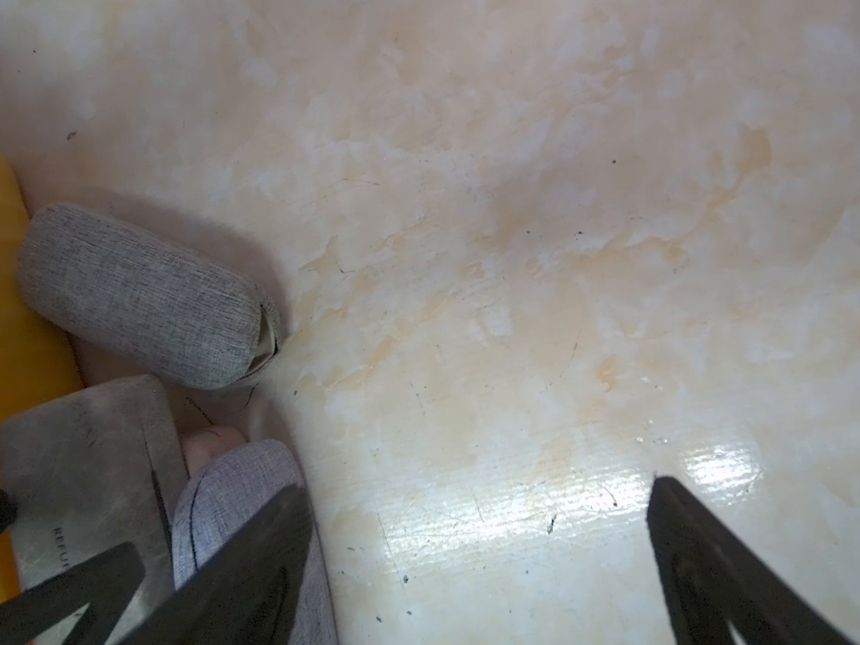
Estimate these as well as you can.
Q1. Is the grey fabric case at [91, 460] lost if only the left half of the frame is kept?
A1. no

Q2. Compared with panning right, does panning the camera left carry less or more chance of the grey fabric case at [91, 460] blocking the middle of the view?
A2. more

